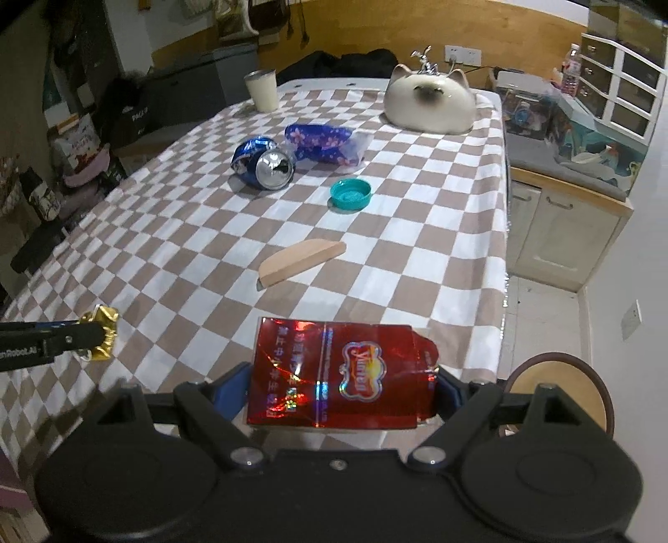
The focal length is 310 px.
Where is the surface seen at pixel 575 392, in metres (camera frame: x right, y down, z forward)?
(0.446, 0.196, 0.444)

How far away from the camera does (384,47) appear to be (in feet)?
3.69

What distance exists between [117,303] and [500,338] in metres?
0.40

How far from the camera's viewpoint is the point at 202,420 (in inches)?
2.56

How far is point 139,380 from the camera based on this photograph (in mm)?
236

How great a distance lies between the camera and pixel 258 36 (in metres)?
1.21

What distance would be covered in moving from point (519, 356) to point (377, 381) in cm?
106.9

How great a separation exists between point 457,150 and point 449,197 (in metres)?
0.14

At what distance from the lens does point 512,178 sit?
853 millimetres

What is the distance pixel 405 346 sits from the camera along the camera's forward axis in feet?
0.40

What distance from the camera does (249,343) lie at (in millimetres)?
254

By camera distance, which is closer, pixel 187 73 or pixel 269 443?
pixel 269 443

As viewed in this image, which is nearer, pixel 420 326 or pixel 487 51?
pixel 420 326

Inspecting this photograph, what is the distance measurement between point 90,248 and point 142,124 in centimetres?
164.3

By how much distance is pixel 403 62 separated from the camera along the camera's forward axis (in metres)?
1.15

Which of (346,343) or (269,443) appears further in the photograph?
(269,443)

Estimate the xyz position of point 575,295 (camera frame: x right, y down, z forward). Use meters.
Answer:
(1.022, 0.023, 1.073)

